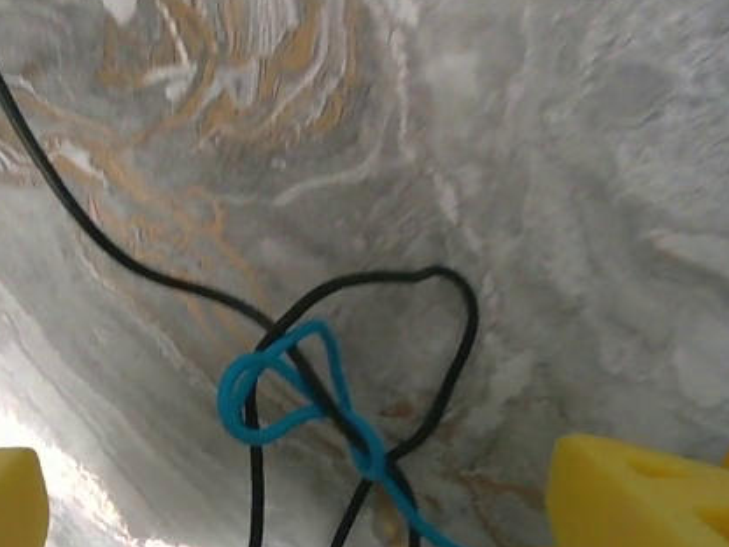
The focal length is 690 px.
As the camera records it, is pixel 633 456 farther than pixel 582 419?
No

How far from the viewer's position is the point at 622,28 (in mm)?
117

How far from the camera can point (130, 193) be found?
0.119 m

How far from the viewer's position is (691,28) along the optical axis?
117 mm

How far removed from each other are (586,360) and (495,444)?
0.021 m

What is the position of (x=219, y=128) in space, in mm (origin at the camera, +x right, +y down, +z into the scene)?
(-26, -26, 118)

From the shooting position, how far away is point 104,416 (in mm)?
121

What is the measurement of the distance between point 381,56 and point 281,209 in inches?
1.25

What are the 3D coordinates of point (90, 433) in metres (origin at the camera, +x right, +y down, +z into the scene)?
(-0.049, 0.029, 0.121)

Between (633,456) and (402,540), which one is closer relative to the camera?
(633,456)

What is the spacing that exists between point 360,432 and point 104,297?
5.1 centimetres

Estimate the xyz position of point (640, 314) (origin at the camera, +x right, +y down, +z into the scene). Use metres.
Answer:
(0.045, 0.006, 0.120)

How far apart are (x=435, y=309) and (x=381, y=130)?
3.2 centimetres

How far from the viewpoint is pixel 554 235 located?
11.9 cm

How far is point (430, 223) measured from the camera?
0.119 metres

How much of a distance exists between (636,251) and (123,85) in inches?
3.69

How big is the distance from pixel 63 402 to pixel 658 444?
102mm

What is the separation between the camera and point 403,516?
0.121 meters

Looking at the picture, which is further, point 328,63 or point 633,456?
point 328,63

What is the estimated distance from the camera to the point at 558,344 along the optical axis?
0.393 ft

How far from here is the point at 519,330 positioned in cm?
12.0
